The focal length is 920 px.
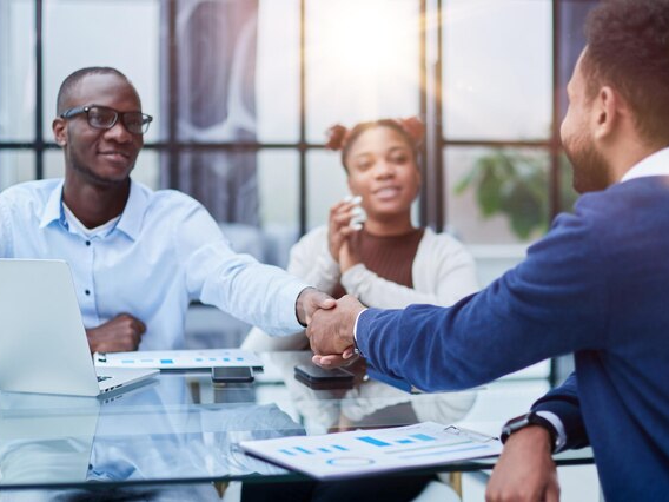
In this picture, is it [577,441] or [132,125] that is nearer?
[577,441]

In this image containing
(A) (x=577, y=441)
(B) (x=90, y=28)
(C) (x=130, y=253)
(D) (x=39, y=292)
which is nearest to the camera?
(A) (x=577, y=441)

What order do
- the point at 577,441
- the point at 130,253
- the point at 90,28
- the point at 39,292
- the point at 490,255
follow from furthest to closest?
the point at 490,255, the point at 90,28, the point at 130,253, the point at 39,292, the point at 577,441

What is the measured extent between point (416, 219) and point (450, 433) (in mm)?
2859

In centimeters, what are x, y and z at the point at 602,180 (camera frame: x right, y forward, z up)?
(37, 128, 10)

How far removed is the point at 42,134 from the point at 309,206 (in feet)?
3.91

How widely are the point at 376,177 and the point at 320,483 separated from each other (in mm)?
1408

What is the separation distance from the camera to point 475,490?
2.00 metres

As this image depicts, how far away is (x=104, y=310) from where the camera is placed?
2.52 m

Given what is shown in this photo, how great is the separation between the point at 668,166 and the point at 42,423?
3.37 feet

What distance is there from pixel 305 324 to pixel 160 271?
675mm

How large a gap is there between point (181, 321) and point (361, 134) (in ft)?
3.25

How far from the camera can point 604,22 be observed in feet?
4.07

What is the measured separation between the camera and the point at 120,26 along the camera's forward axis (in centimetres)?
404

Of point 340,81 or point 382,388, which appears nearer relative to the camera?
point 382,388

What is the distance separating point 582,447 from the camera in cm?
131

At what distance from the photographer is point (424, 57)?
162 inches

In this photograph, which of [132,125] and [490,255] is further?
[490,255]

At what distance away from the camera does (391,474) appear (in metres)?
1.18

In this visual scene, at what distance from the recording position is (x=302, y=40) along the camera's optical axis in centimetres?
403

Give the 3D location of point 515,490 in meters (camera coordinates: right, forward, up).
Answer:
(0.23, 1.16, -0.30)

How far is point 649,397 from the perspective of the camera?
44.5 inches

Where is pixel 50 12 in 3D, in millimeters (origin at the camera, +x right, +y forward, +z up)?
(-1222, 3946, 1025)
